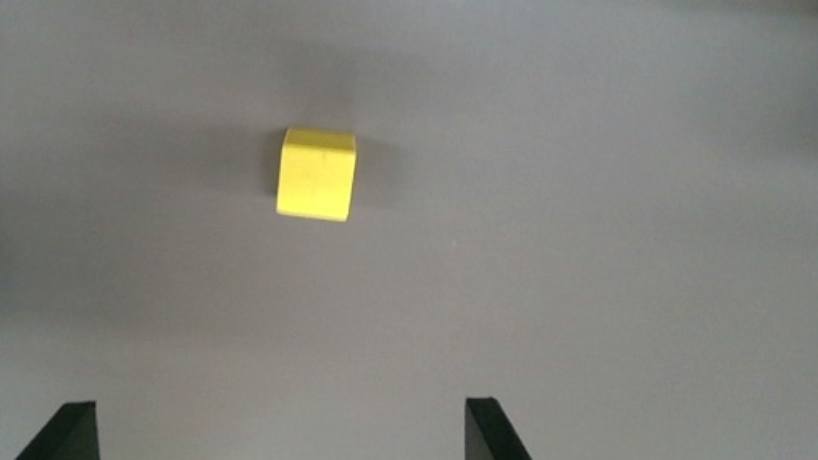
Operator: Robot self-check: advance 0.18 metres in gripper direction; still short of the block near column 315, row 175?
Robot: Yes.
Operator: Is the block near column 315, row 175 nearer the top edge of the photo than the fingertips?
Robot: Yes.
